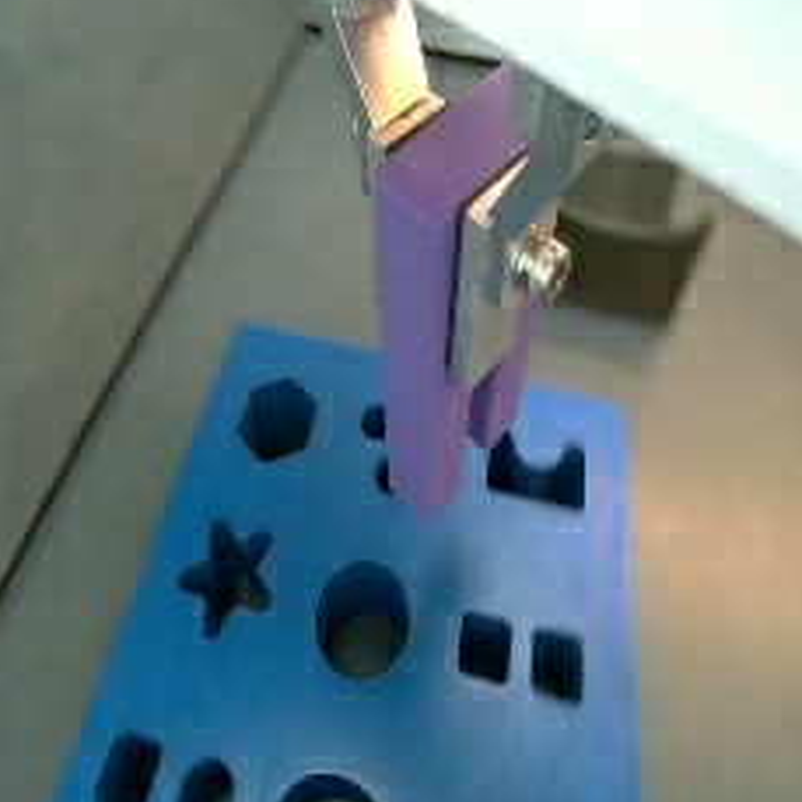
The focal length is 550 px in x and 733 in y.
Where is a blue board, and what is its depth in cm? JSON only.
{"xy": [502, 716], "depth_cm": 23.4}
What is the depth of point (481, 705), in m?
0.236
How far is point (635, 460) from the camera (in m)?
0.351
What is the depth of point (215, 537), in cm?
27.4
